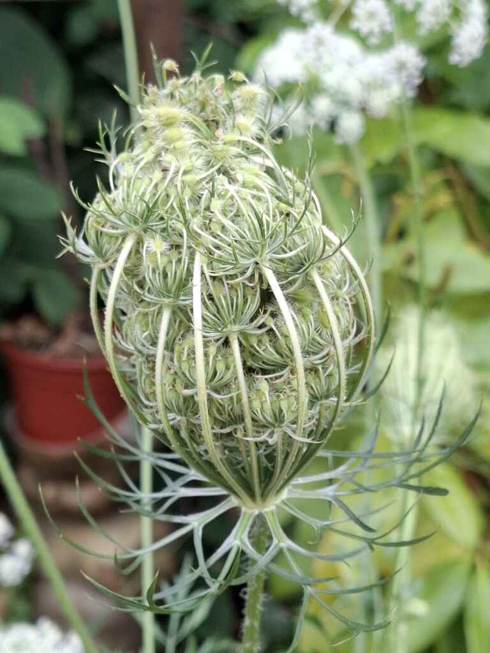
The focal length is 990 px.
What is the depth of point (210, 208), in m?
0.112
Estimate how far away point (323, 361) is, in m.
0.118
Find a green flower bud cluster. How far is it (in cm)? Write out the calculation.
Pixel: (222, 288)
Opposite edges: (170, 79), (274, 500)
Size in the image = √((274 − 170)² + (500 − 79)²) = 434 px
Real size ≈ 5.1 cm
Distance = focal length × real size / size in the image = 990 × 5.1 / 434 = 11.6 cm
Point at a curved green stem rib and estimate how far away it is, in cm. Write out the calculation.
Pixel: (201, 381)
Opposite edges: (196, 252), (245, 502)
Size in the image = √((245 − 196)² + (502 − 252)²) = 255 px
Real size ≈ 2.9 cm
Distance = focal length × real size / size in the image = 990 × 2.9 / 255 = 11.3 cm
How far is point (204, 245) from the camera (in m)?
0.111
